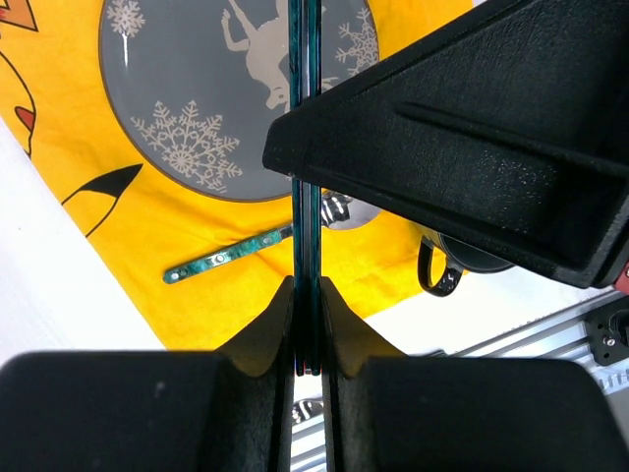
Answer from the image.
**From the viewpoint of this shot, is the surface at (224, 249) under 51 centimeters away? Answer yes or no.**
yes

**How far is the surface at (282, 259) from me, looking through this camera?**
around 36.0 centimeters

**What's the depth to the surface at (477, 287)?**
around 39.4 centimeters

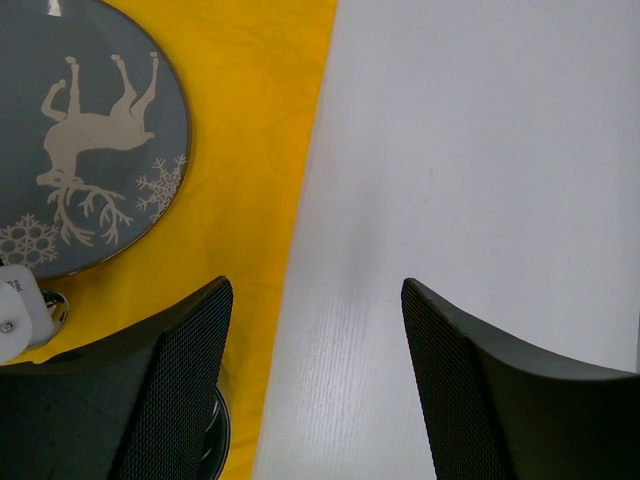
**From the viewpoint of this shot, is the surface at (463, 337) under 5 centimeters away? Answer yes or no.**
no

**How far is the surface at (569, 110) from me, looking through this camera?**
around 38.2 centimeters

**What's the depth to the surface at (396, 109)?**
around 34.4 centimeters

